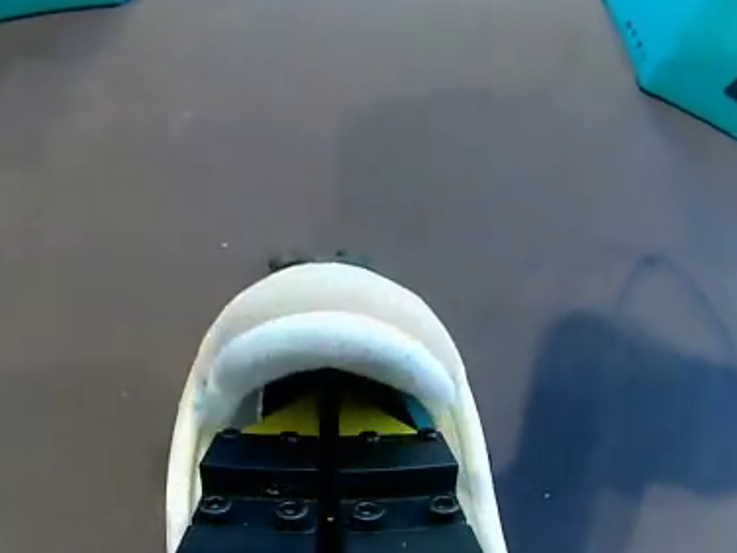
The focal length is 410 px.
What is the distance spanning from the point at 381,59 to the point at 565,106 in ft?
0.420

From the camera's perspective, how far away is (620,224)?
22.3cm

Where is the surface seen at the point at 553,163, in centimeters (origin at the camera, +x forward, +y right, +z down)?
(22.5, 11.3, -6.5)

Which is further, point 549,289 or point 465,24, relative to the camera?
point 465,24

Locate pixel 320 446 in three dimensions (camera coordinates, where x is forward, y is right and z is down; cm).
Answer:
(8.4, -1.0, 3.7)

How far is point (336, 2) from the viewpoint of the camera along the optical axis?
232 mm

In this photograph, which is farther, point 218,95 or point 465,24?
point 465,24

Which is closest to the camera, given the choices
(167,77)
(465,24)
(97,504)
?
(97,504)

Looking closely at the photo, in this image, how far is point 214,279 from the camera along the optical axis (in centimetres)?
18.0

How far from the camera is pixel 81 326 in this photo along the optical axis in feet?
0.536

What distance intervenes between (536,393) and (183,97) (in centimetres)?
24.7

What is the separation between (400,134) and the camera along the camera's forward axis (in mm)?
213

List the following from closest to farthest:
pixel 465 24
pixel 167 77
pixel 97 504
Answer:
pixel 97 504
pixel 167 77
pixel 465 24

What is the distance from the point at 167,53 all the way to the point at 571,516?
357 millimetres

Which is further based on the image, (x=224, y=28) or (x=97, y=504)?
(x=224, y=28)

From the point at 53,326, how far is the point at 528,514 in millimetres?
256

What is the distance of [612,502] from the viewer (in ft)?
0.599

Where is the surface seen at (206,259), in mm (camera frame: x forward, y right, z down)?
(181, -75, -7)

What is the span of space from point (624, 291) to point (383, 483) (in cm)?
20.5

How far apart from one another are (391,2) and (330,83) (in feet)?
0.298

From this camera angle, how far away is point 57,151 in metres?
0.180

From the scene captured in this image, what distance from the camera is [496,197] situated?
213mm

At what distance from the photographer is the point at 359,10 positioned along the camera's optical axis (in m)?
0.233
